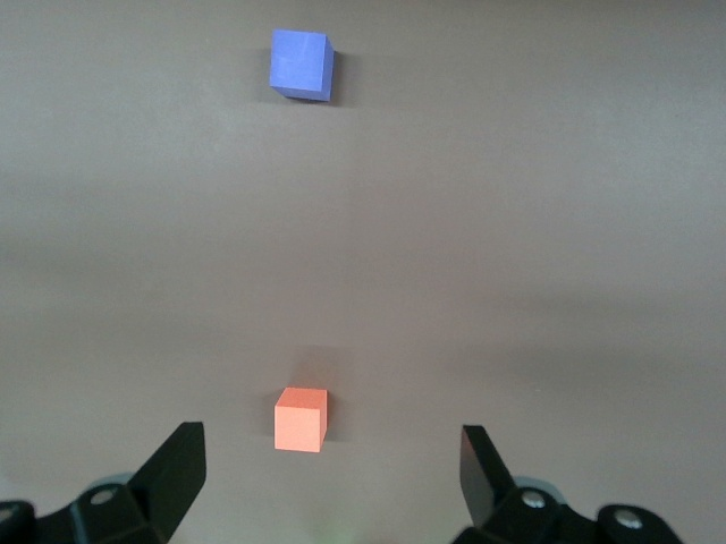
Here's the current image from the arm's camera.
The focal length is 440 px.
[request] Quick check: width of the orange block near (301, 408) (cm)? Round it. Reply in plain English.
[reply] I'd put it at 7 centimetres.
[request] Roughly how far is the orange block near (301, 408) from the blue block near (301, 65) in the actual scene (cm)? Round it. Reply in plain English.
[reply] 42 centimetres or so.
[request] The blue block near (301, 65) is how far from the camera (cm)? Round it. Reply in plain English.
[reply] Roughly 48 centimetres.
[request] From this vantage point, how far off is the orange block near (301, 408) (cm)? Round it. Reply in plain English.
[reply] About 58 centimetres.
